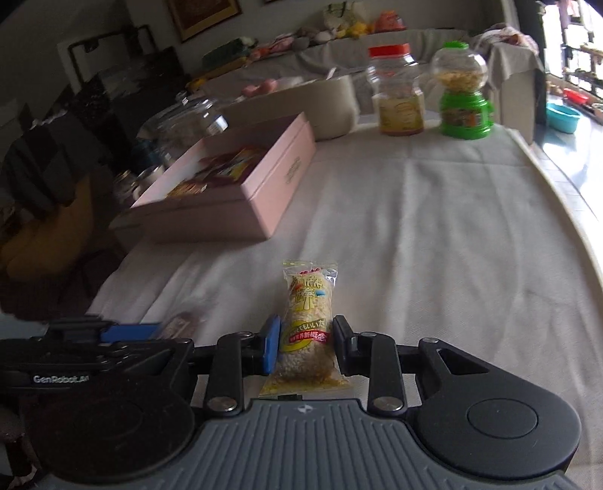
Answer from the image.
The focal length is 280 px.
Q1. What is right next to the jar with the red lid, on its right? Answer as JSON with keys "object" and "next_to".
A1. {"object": "green-lidded container", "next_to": "red-lidded jar"}

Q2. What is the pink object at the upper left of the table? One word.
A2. Box

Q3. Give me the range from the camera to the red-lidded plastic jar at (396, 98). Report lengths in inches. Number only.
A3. 14

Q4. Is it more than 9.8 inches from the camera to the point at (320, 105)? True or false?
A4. True.

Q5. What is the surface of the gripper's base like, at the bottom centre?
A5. It is dark grey with parallel raised ridges.

